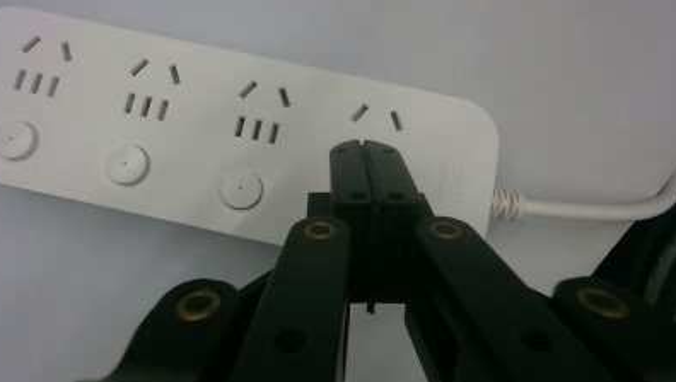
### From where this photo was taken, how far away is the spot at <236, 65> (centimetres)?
The depth is 14.1cm.

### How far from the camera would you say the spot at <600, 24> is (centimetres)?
Around 17.8cm.

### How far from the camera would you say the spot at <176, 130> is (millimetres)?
137mm from the camera.

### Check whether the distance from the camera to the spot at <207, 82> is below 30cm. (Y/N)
Y.

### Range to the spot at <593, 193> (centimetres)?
Close to 16.7cm.

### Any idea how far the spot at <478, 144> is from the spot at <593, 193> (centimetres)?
It's about 7.1cm.

